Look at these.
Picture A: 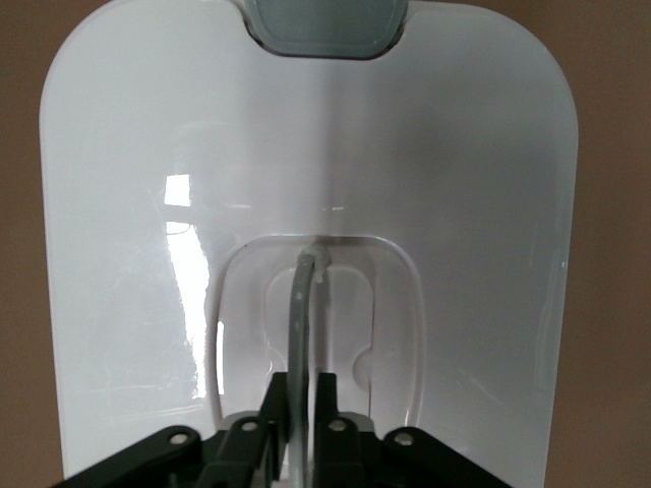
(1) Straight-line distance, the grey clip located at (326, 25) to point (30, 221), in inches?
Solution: Around 10.6 in
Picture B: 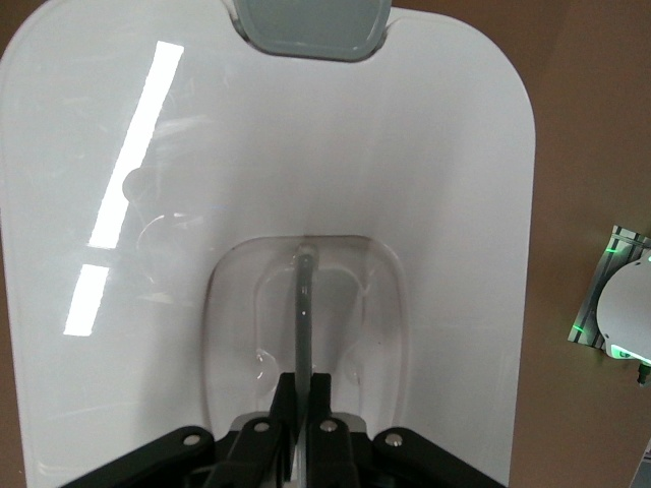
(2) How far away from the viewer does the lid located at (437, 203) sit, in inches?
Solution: Around 7.5 in
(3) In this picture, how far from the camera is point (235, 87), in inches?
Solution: Around 6.7 in
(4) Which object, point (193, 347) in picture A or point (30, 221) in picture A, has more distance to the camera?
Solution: Point (30, 221) in picture A
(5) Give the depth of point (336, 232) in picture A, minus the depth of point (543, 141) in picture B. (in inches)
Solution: -13.8 in
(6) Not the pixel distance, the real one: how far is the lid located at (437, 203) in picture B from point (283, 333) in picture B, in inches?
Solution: Around 3.8 in
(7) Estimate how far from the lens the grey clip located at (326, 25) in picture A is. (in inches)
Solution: Around 6.9 in
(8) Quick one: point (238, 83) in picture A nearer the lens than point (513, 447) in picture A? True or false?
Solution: True
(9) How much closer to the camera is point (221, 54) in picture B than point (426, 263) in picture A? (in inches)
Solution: 1.1 in
